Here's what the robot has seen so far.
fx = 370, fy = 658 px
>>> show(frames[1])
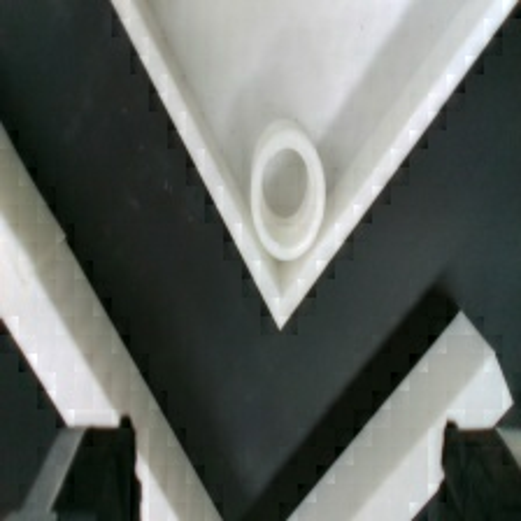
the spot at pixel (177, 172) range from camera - 185 mm
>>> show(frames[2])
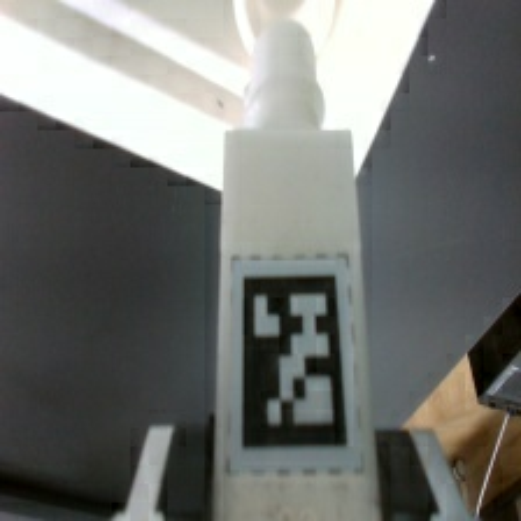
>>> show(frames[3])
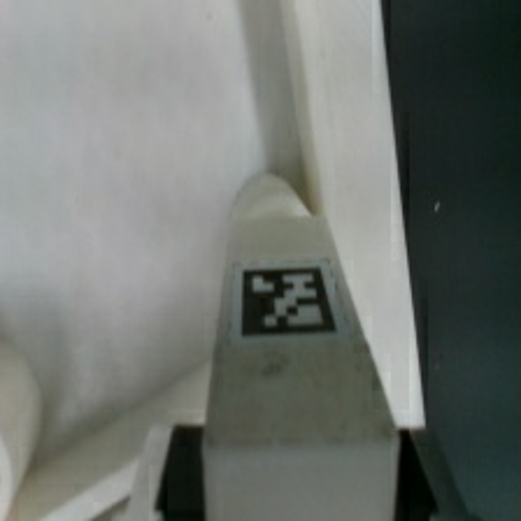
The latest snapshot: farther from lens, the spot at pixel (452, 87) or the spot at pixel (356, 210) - the spot at pixel (452, 87)
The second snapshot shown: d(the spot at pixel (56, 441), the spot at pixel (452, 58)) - 355 mm
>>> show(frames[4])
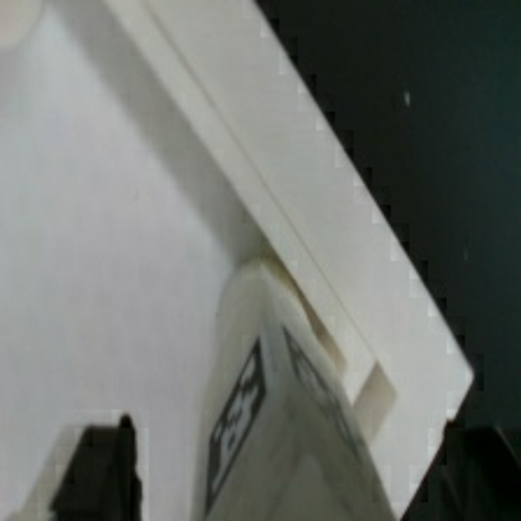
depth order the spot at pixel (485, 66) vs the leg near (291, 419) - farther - the spot at pixel (485, 66)
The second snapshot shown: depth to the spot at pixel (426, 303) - 244 mm
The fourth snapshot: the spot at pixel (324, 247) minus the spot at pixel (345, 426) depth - 30 mm
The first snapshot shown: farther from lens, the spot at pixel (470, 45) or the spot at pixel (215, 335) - the spot at pixel (215, 335)
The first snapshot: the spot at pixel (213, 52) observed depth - 172 mm
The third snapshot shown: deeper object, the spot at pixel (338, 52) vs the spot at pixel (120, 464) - the spot at pixel (120, 464)
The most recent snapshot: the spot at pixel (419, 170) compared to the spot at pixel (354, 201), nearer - the spot at pixel (354, 201)
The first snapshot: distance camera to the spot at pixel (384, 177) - 157 mm
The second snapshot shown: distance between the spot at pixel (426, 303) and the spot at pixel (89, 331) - 230 mm
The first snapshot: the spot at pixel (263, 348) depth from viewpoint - 201 mm
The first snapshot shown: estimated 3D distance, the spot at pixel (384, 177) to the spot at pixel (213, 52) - 85 mm
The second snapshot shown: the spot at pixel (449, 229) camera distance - 211 mm
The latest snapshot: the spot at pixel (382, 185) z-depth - 142 mm
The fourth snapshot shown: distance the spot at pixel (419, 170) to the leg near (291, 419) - 105 mm
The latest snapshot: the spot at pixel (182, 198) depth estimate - 133 mm
